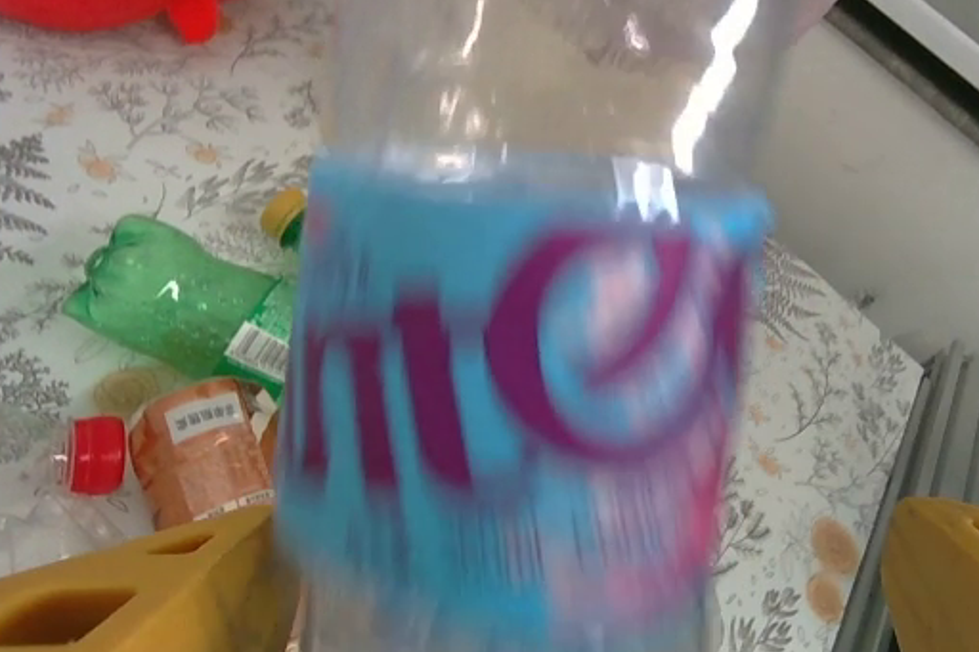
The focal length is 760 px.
In the photo, the green bottle at <190, 308> appears, relative to the smooth paper-looking label at <517, 364>, more to the left.
Pushing the green bottle at <190, 308> to the smooth paper-looking label at <517, 364> moves it, in depth from the camera, closer
